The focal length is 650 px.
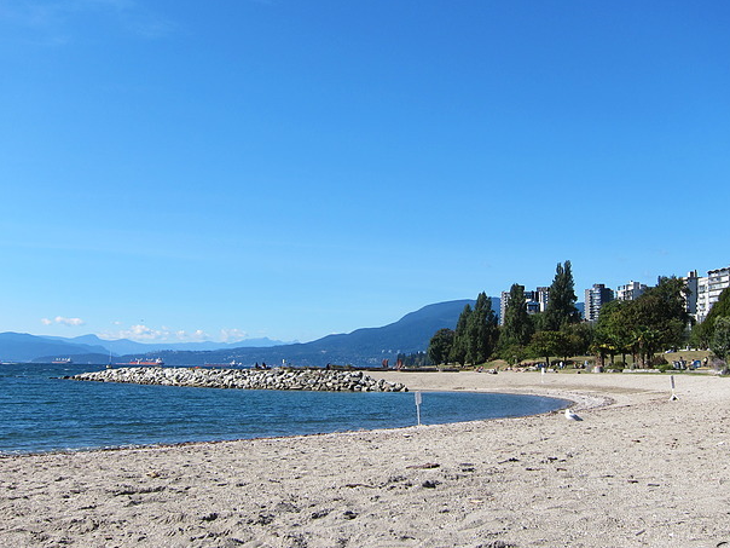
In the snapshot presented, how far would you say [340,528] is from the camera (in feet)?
21.3

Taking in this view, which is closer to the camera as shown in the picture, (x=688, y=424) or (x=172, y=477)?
(x=172, y=477)

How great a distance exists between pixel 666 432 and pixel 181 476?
1030 centimetres

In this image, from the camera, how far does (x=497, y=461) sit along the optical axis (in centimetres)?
1066

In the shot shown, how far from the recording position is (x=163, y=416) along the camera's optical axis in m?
28.6

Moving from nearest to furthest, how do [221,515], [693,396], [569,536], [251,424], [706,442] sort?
[569,536], [221,515], [706,442], [251,424], [693,396]

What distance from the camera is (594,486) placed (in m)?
8.15

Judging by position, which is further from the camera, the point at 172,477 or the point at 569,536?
the point at 172,477

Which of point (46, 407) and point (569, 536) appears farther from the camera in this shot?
point (46, 407)

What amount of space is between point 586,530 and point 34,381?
3382 inches

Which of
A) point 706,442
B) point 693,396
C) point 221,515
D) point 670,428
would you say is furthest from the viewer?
point 693,396

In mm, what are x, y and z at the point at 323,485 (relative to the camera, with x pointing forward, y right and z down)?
(8842, -559, 2857)

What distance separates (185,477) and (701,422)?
12.7 metres

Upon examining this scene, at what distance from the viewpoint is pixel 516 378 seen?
66909 mm

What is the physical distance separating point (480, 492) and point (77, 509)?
4.78 metres

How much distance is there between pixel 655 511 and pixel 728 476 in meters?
2.56

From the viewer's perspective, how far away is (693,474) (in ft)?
28.7

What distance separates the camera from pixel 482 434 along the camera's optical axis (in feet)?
50.5

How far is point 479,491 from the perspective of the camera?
813 cm

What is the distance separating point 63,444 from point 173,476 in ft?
32.9

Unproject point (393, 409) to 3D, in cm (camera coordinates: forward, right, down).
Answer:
(3339, 146, 693)

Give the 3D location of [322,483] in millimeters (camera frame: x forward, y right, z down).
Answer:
(9046, -589, 2890)

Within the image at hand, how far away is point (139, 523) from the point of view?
694cm
